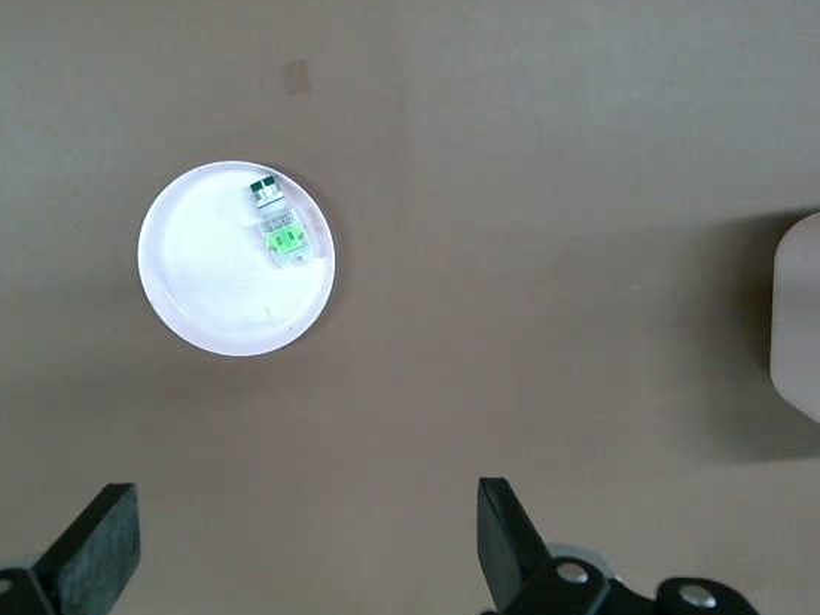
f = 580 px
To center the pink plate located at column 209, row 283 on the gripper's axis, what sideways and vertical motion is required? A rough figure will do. Left: 0.13 m and up: 0.02 m.
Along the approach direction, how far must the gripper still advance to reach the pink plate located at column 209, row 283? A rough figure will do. 0.40 m.
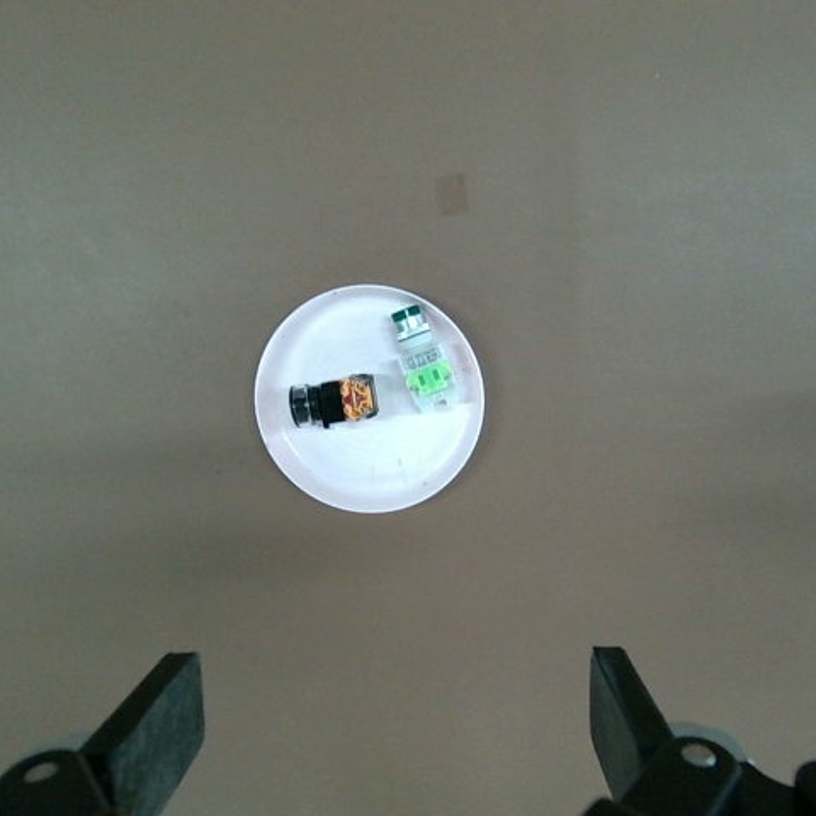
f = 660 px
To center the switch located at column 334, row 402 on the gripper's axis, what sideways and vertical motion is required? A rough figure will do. Left: 0.08 m and up: 0.04 m.
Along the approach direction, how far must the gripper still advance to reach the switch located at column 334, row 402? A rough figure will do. 0.36 m.
